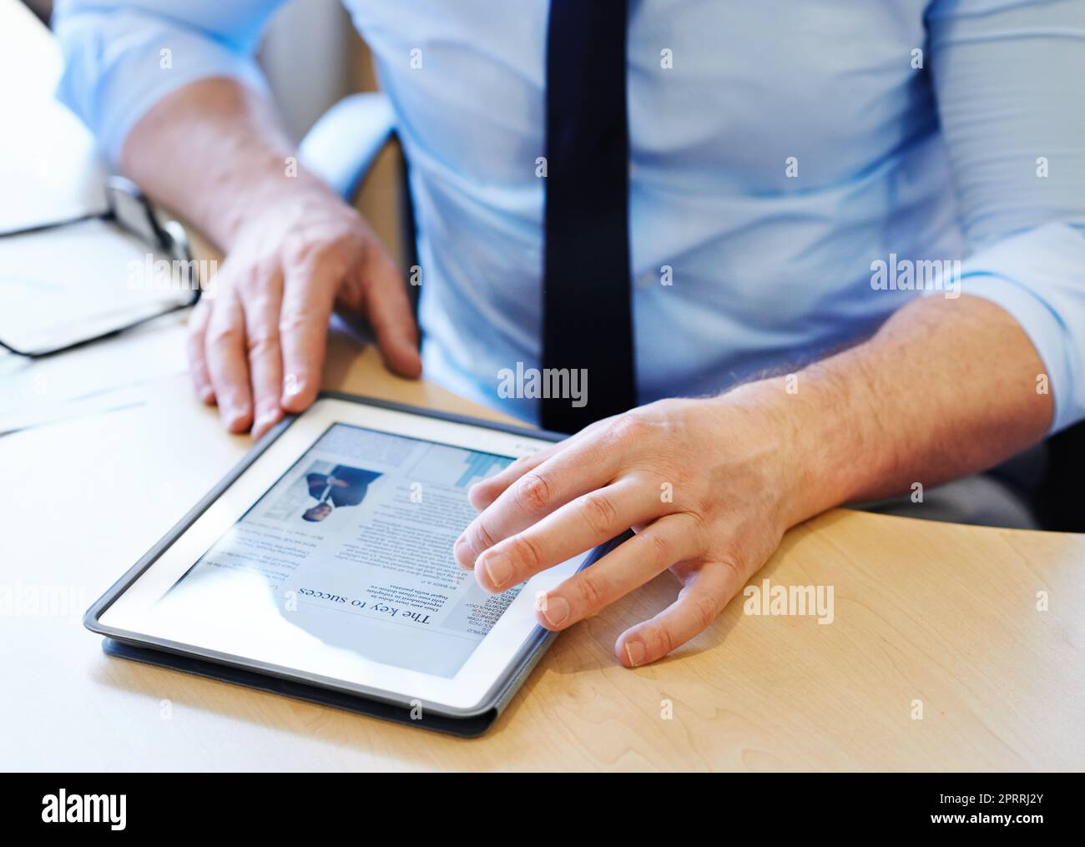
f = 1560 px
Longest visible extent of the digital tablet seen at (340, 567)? Roughly 21.7 cm
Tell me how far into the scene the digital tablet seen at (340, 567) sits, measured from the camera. Roughly 66.8 cm
